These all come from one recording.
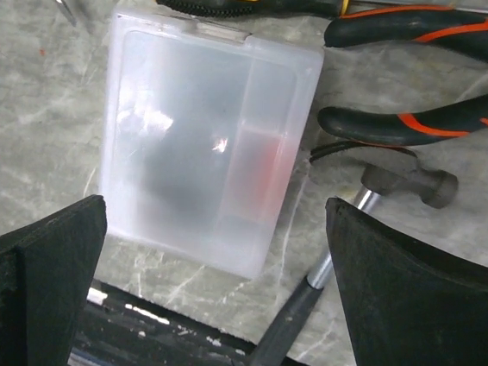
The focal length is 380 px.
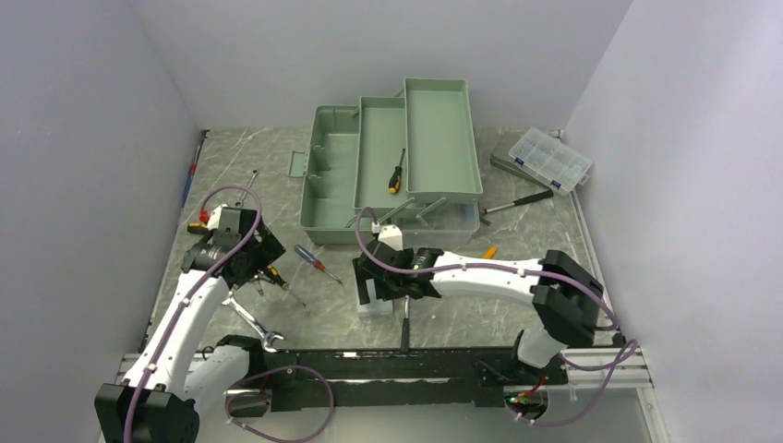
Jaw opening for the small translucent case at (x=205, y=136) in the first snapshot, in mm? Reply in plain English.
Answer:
The real width of the small translucent case at (x=205, y=136) in the first snapshot is roughly 83 mm.
